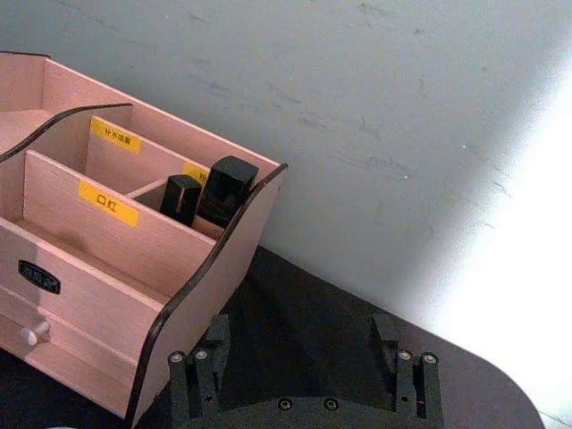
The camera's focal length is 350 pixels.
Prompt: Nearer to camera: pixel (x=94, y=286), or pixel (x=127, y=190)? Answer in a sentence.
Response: Pixel (x=94, y=286) is closest.

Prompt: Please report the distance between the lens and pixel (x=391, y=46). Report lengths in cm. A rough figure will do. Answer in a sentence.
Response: I'd estimate 34 cm.

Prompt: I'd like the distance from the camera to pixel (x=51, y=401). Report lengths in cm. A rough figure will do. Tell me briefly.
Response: Roughly 22 cm.

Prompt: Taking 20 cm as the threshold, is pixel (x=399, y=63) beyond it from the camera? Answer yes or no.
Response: yes

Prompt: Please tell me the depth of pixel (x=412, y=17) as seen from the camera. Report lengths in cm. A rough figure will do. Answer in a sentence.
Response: The depth is 32 cm.

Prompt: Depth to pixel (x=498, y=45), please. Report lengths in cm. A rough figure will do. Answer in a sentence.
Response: I'd say 31 cm.

